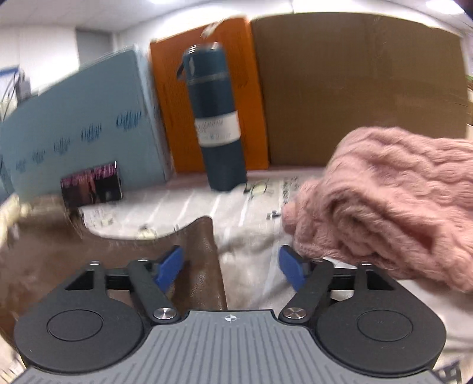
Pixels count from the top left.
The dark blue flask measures 6.4 cm across.
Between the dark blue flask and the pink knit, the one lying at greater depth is the dark blue flask.
